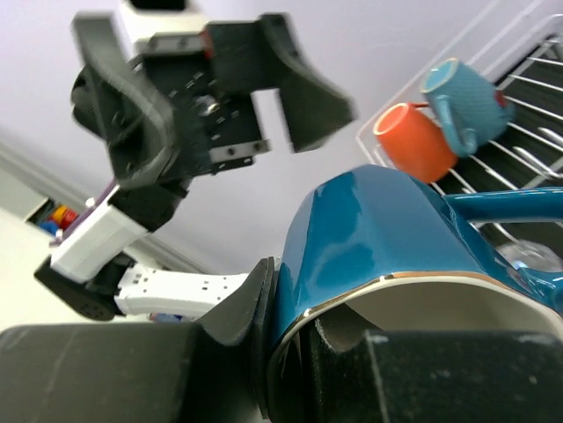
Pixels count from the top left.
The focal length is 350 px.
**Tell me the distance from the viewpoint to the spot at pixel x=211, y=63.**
9.5in

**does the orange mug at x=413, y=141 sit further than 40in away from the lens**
No

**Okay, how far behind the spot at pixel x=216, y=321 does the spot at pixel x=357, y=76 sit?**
20.8in

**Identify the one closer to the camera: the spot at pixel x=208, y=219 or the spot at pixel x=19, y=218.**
The spot at pixel x=208, y=219

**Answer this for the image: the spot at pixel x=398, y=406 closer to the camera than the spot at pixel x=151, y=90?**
Yes

